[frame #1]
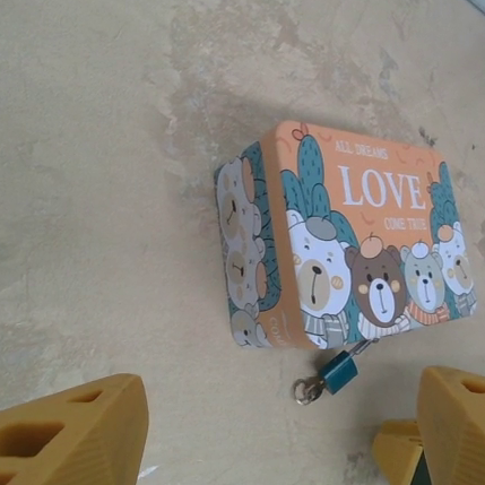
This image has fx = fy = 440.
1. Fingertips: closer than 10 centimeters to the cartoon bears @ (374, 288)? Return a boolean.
False
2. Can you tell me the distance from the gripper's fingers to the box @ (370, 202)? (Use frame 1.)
20.1 centimeters
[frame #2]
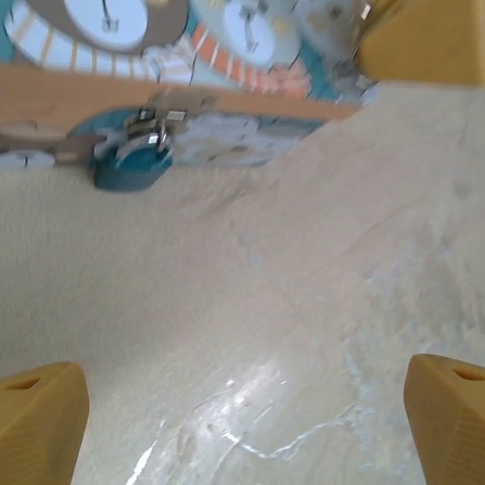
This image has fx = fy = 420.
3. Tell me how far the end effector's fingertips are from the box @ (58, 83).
8.3 centimeters
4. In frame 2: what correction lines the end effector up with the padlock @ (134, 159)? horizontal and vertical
Left: 4.0 centimeters, then up: 2.4 centimeters
